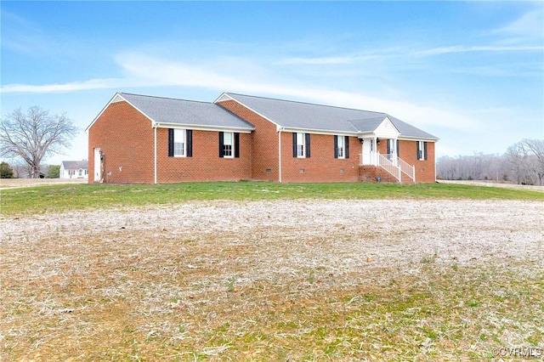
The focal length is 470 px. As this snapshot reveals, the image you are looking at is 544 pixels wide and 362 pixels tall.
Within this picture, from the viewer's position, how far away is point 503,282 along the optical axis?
579 centimetres

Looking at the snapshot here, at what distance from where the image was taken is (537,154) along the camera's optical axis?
222ft

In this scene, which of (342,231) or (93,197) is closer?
(342,231)

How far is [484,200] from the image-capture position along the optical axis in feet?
66.1

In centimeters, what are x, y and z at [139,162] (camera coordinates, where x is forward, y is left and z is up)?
(2461, 693, 96)

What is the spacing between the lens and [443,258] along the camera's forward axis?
23.5 feet

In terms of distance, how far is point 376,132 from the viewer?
29781 mm

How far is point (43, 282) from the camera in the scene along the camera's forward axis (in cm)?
573

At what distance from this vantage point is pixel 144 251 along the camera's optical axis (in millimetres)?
7582

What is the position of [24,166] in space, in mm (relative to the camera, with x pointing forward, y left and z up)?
(60062, 31693, 1903)

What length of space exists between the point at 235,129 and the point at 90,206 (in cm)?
1334

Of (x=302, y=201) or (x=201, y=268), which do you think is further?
(x=302, y=201)

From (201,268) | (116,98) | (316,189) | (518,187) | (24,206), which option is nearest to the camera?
(201,268)

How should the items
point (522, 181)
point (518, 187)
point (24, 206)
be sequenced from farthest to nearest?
point (522, 181)
point (518, 187)
point (24, 206)

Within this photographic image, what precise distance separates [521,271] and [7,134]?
61.3 metres

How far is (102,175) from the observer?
27.4 m

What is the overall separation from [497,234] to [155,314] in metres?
7.96

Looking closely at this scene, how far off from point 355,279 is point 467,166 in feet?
236

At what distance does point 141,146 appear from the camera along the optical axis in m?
24.5

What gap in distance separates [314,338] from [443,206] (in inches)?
529

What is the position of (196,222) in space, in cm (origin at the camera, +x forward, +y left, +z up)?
(1104, 177, -97)

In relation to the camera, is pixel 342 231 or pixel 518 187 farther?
pixel 518 187

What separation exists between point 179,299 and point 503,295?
3579 mm
